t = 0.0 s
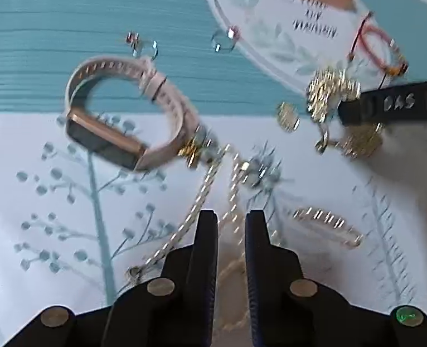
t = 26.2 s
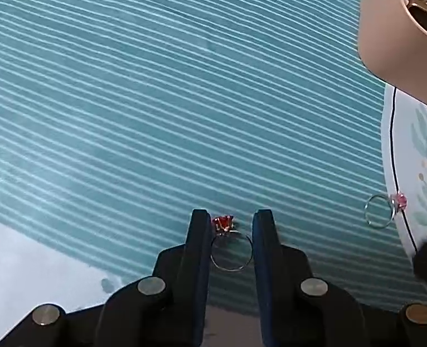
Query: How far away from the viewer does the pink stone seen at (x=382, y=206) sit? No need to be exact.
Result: 155 millimeters
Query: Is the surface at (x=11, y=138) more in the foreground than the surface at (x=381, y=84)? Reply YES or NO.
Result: YES
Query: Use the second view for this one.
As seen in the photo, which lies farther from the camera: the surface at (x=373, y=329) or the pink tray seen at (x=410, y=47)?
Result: the pink tray seen at (x=410, y=47)
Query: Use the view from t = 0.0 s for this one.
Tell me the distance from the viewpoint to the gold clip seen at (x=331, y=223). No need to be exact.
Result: 214 millimeters
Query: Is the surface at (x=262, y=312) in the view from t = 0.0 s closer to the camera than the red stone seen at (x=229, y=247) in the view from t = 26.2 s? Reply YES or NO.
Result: YES
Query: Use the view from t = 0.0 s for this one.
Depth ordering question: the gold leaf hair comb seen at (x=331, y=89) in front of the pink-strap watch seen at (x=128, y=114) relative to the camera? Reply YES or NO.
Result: NO
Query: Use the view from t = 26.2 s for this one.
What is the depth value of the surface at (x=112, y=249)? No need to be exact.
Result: 129 millimeters
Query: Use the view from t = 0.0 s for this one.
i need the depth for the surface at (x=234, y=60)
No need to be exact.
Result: 232 millimeters
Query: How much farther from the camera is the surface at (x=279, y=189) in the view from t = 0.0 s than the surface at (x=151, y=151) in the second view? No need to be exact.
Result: 68 millimeters
